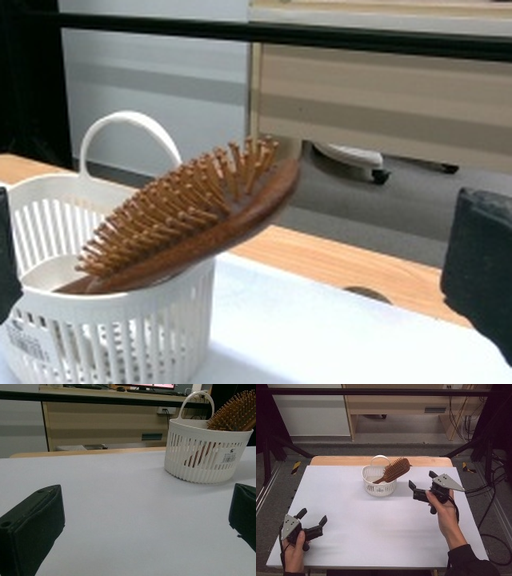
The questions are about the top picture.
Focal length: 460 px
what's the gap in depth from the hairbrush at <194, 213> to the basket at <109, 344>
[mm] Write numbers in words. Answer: Thirty-six millimetres.
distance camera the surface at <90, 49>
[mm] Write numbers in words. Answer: One thousand five hundred ninety-one millimetres.
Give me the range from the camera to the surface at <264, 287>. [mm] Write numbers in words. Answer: Three hundred eighty-eight millimetres.
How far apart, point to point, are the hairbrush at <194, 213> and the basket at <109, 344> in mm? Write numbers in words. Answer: Ninety-three millimetres.
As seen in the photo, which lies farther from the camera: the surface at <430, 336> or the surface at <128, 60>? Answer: The surface at <128, 60>.
